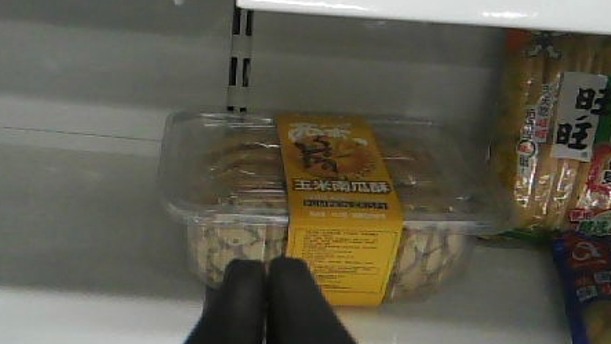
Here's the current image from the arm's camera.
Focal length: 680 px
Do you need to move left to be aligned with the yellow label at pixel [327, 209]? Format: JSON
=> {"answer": false}
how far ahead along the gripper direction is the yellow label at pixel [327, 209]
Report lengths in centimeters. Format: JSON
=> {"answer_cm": 28.9}
